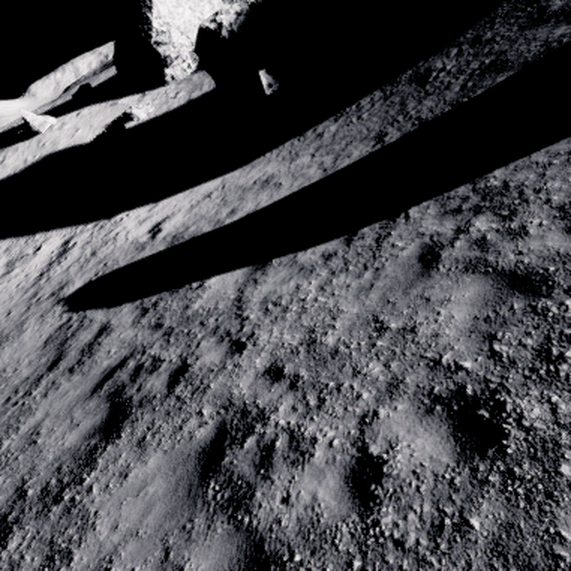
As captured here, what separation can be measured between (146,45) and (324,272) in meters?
30.9

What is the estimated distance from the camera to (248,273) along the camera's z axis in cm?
999

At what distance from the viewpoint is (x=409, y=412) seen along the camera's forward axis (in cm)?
444

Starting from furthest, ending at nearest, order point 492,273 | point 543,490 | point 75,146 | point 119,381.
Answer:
point 75,146 → point 119,381 → point 492,273 → point 543,490

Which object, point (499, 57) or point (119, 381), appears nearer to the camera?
point (119, 381)

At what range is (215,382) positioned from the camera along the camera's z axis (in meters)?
6.63

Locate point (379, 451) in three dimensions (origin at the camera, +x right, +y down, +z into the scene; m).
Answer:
(0.85, 1.51, 4.18)

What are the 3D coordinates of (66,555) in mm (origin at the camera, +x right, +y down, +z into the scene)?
(-2322, 2869, 4788)

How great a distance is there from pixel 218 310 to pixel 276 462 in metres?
4.64

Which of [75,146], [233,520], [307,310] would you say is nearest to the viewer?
[233,520]

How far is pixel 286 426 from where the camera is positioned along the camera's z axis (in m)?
5.10

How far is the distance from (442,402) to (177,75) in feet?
114

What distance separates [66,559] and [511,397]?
4.69 meters

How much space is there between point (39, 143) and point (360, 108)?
23.9 meters

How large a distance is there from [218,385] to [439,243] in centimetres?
387

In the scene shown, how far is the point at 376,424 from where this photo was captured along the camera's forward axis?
450cm

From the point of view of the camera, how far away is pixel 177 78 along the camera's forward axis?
34361 millimetres

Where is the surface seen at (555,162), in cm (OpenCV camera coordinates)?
(415, -184, 766)

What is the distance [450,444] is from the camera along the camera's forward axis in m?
3.91

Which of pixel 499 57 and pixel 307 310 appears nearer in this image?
pixel 307 310

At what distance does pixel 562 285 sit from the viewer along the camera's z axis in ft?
16.7

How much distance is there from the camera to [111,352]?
9362mm

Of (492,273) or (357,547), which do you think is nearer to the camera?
(357,547)
